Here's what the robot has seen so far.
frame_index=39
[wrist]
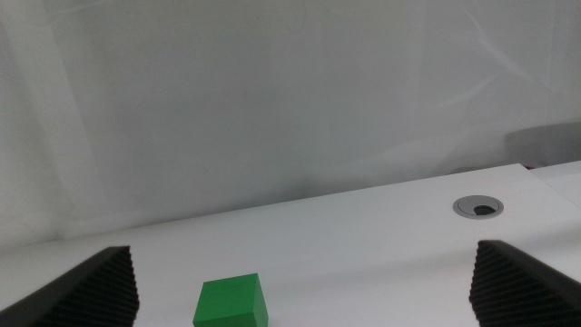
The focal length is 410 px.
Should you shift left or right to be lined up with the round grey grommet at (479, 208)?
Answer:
right
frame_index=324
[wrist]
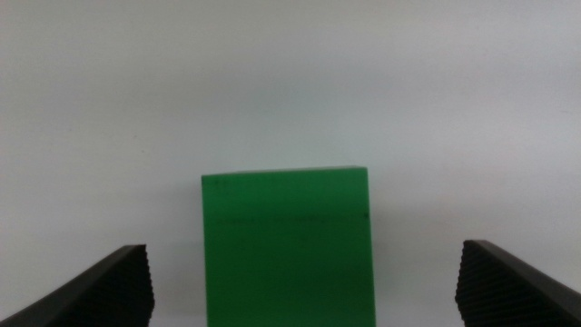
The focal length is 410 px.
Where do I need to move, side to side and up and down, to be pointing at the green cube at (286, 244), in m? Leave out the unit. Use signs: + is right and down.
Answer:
(-0.007, -0.010)
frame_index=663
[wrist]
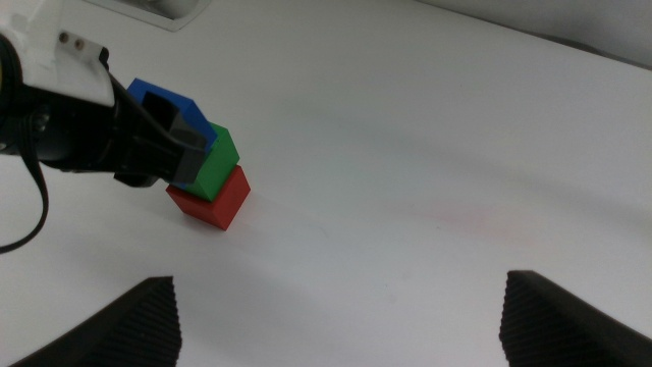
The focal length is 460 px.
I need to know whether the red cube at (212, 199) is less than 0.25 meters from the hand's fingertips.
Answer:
No
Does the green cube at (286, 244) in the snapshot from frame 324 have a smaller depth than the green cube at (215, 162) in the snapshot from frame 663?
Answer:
Yes
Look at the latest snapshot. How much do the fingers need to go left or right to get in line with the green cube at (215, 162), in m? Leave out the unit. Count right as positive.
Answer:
-0.102
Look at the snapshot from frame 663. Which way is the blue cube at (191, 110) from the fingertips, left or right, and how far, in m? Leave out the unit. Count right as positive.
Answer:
-0.106
